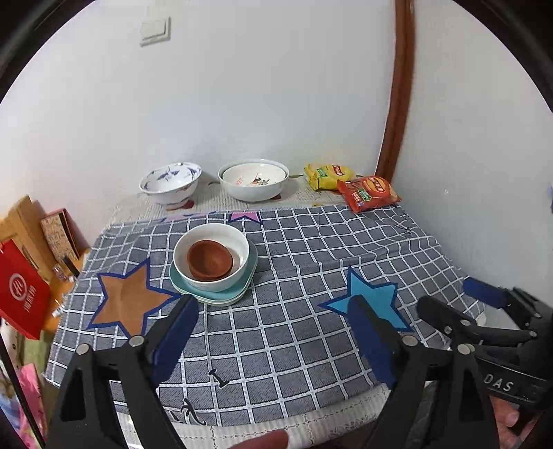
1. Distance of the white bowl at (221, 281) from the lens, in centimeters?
28.7
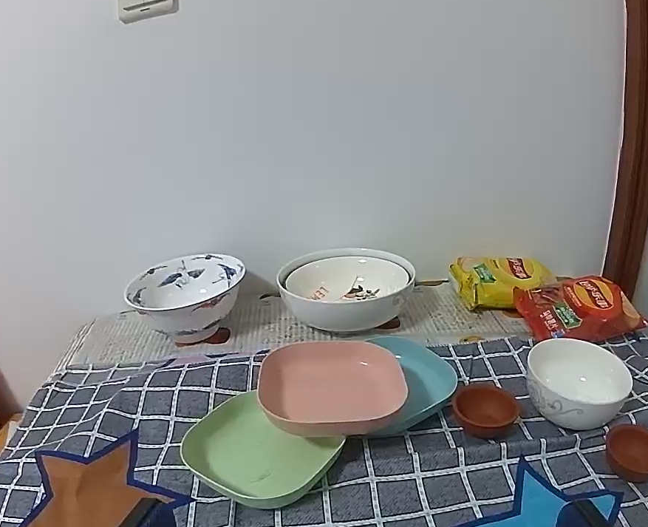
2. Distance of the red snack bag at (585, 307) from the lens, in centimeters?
55.1
